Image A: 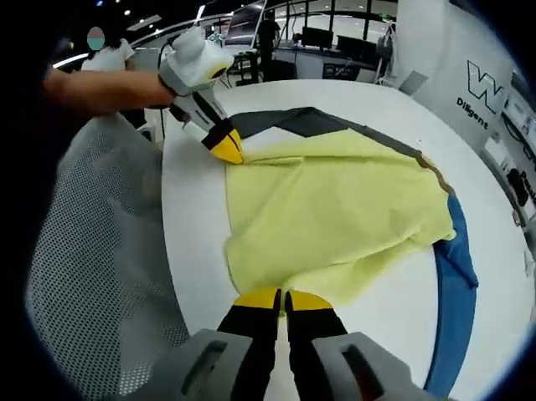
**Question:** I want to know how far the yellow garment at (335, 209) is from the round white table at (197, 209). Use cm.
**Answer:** 17.2 cm

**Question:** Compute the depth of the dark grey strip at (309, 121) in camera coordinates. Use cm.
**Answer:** 33.1 cm

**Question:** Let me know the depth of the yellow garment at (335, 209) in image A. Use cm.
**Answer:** 20.5 cm

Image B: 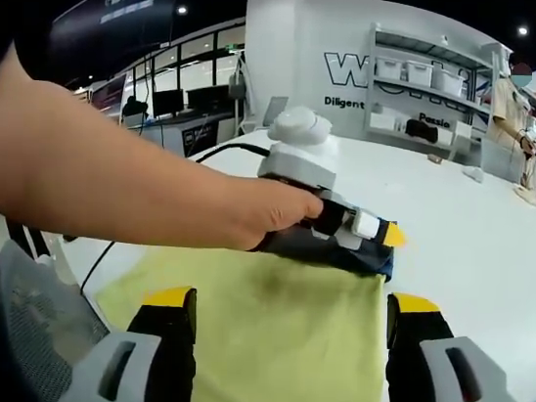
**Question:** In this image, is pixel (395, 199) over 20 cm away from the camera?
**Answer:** Yes

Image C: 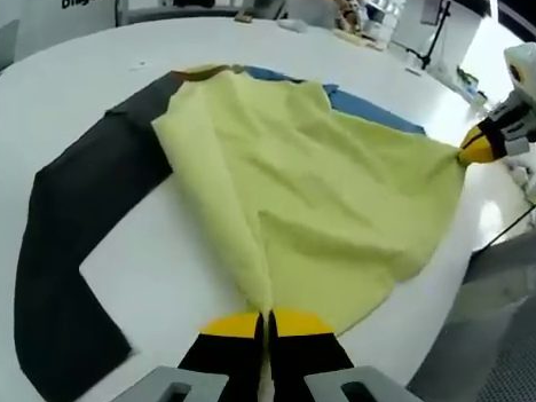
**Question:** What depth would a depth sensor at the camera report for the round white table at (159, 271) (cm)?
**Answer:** 15.3 cm

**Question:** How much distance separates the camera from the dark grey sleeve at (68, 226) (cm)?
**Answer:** 15.0 cm

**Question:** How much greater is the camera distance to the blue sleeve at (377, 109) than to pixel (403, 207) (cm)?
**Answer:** 20.2 cm

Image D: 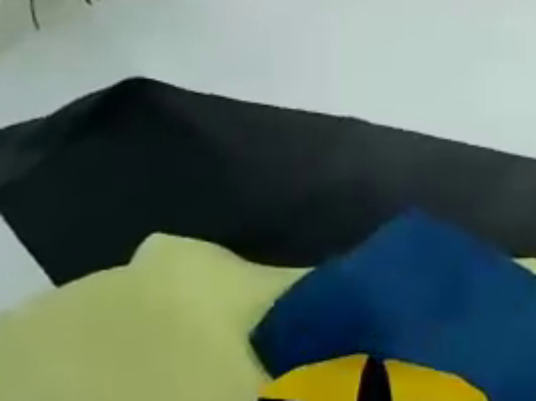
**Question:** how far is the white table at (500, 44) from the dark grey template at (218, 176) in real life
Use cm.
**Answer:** 20.6 cm

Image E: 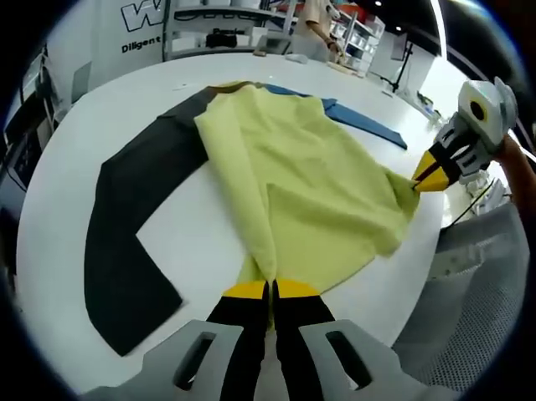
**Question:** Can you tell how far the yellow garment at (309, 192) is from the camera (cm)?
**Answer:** 17.6 cm

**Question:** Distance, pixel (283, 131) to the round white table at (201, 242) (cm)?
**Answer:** 18.0 cm

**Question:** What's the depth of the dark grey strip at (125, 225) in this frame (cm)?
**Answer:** 12.1 cm

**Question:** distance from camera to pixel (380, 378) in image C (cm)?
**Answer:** 5.2 cm

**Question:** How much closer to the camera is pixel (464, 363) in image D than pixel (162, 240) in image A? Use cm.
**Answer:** 8.7 cm

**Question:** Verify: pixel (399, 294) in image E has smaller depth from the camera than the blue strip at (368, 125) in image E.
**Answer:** Yes

